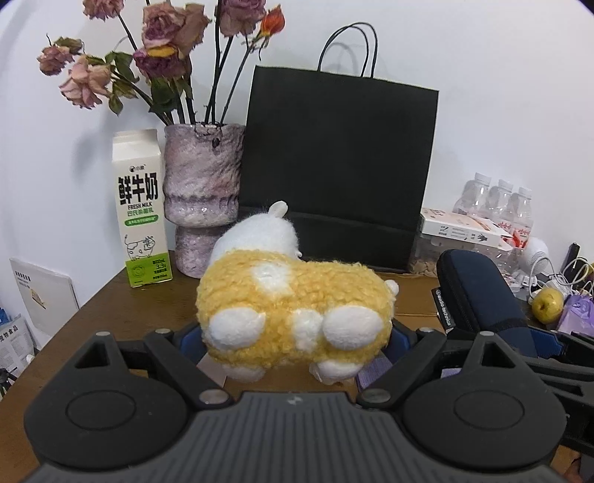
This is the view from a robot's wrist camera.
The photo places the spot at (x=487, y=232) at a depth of 33.2cm.
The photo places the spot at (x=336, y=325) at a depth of 10.1cm.
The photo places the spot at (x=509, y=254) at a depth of 43.6cm.
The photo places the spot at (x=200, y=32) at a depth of 23.3cm.
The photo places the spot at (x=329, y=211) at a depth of 37.7cm.
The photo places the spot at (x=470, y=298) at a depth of 14.3cm.
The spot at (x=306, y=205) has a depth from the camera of 37.7cm.
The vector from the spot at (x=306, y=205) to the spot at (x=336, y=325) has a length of 28.9cm.
